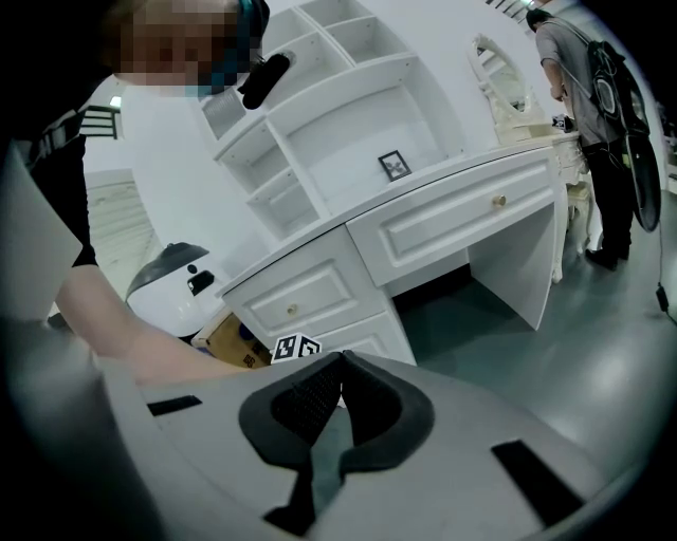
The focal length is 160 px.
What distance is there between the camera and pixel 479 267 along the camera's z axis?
0.835 meters

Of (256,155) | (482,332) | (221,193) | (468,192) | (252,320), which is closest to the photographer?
(468,192)

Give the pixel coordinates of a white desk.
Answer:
(454, 210)

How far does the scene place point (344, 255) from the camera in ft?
1.026

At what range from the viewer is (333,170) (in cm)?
77.8

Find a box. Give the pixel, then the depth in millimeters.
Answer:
(229, 343), 443 millimeters

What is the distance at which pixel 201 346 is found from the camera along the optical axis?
396 millimetres

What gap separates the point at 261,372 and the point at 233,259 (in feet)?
4.003

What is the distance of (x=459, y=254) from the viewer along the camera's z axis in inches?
36.75

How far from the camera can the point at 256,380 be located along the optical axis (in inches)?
2.45

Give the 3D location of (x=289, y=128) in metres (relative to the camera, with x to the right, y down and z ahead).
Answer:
(-0.265, -0.740, 0.636)

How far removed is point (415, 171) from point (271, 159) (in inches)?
31.25

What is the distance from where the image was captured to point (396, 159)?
0.717 metres

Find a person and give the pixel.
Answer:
(583, 95)

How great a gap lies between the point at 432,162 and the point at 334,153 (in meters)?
0.534

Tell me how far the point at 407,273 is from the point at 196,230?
1436 millimetres

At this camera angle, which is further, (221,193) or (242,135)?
(221,193)

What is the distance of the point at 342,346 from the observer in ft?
1.373

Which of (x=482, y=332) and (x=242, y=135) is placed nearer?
(x=242, y=135)

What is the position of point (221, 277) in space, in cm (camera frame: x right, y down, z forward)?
(-69.8, 3.1, 81.0)
